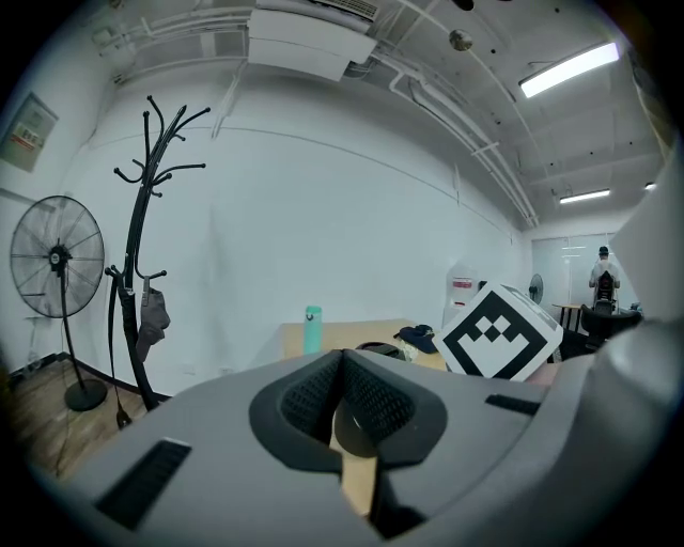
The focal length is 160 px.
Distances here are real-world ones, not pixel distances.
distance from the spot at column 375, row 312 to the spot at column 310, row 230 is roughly 0.861m
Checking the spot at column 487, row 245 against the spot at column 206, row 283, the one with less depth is the spot at column 206, row 283.
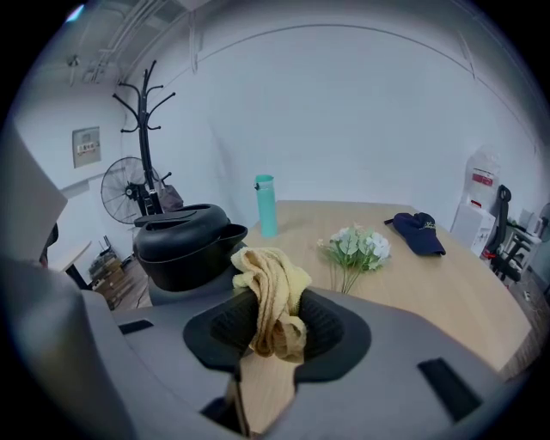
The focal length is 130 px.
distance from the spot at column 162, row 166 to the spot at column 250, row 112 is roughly 1.236m
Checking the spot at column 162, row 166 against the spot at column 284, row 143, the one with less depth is the spot at column 284, row 143.
